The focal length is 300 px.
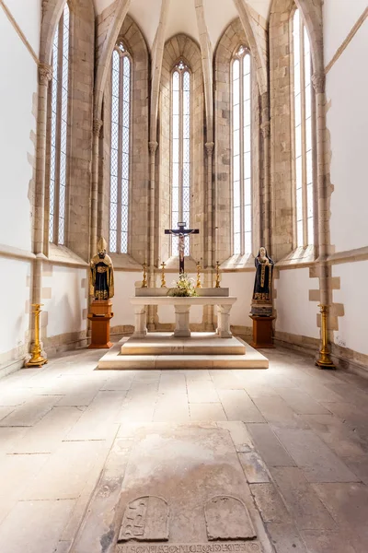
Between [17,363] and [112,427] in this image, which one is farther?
[17,363]

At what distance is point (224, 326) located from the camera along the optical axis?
7520 millimetres

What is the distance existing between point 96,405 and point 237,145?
10.0 m

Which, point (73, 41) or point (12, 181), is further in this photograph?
point (73, 41)

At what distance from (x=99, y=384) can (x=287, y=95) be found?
9.44 metres

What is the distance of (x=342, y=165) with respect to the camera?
6.27m

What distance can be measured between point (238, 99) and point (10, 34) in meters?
7.69

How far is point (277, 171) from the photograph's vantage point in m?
9.07

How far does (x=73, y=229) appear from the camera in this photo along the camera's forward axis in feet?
29.4

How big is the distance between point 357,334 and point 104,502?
17.6 feet

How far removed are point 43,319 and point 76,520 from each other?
226 inches

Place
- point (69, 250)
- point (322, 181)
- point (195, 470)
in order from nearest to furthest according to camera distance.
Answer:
point (195, 470), point (322, 181), point (69, 250)

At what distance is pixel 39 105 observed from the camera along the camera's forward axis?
22.4 feet

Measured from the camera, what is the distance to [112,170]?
10641mm

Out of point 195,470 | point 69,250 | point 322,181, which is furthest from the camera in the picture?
point 69,250

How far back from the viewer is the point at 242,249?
35.0 feet

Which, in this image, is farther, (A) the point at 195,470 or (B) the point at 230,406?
(B) the point at 230,406

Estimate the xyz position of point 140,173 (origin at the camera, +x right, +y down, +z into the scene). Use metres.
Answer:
(-1.61, -3.77, 10.98)

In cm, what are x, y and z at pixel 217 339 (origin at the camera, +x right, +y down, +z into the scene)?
(81, 151, 717)

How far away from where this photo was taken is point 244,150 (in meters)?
10.7

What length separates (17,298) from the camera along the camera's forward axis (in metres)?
6.03

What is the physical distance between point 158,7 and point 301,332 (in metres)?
11.5

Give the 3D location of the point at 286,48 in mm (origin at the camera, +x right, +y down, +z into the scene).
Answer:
(3113, -6909, 9062)
